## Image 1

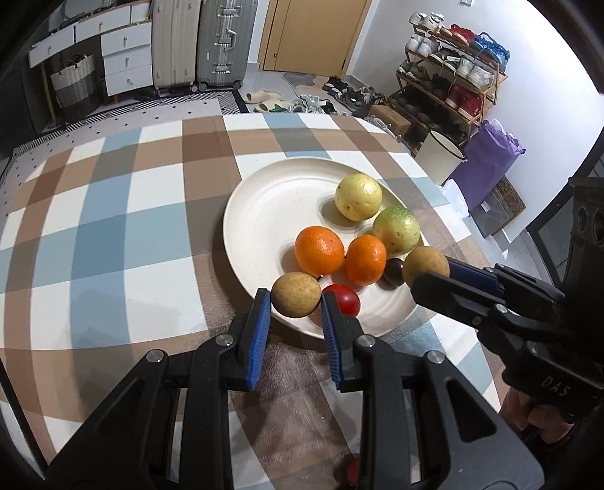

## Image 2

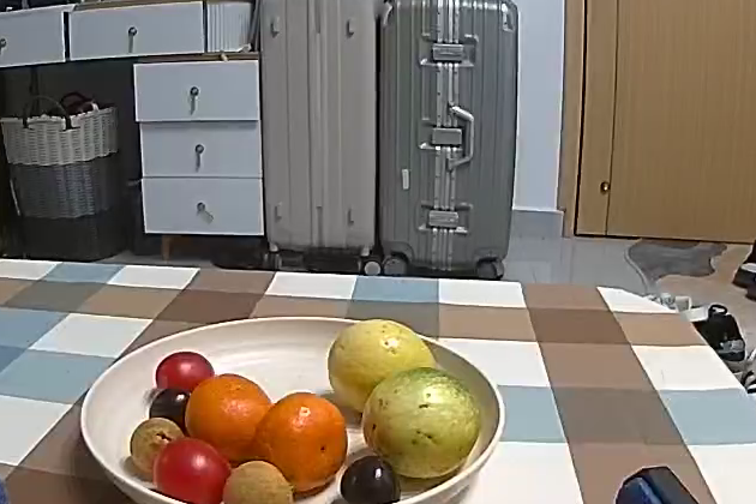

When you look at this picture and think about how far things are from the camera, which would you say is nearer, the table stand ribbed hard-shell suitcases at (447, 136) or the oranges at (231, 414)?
The oranges.

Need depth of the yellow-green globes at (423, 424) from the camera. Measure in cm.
28.8 cm.

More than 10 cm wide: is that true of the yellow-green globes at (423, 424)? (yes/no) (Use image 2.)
No.

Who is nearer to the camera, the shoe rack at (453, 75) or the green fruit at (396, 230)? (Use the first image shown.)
The green fruit.

